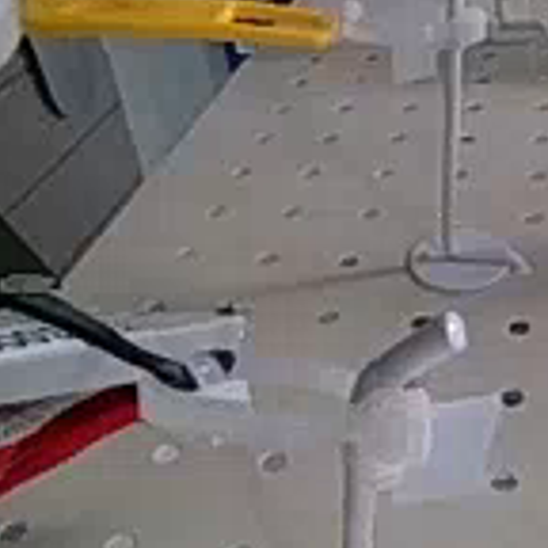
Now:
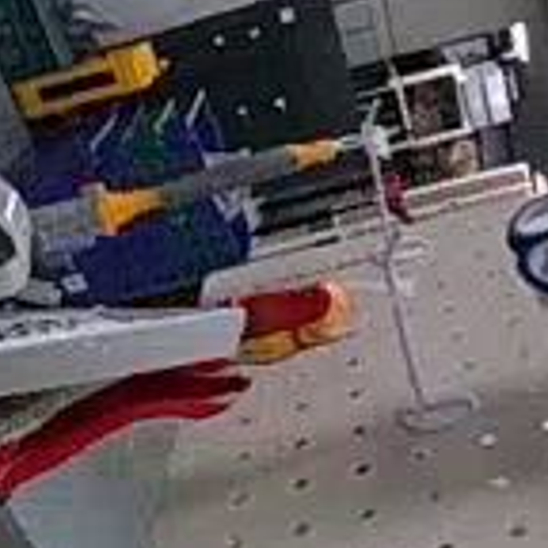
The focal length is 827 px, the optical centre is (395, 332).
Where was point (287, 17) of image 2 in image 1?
out of view
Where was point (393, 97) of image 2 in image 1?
out of view
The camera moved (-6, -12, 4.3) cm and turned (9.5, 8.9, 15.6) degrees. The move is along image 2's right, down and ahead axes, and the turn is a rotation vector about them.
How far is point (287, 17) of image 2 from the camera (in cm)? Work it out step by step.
In image 1: out of view, so can't triangulate
Depth ≈ 301.0 cm
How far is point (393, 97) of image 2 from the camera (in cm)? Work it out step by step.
In image 1: out of view, so can't triangulate
Depth ≈ 518.9 cm
